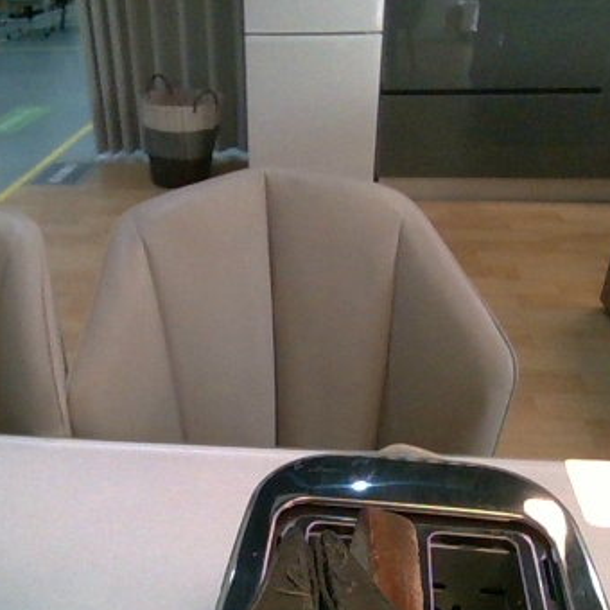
- Next target the toaster @ column 575, row 585: what gripper-frame move gets the fingertips there (cm)? Reply in plain English.
- 12.2 centimeters right, 14.1 centimeters down and 13.4 centimeters forward, gripper frame.
- Starting from the current fingertip position, how should the arm move in the gripper frame to reach the bread @ column 392, row 566 (cm)? Reply in plain English.
- The fingertips need to go 3.8 centimeters right, 9.8 centimeters down and 10.0 centimeters forward.
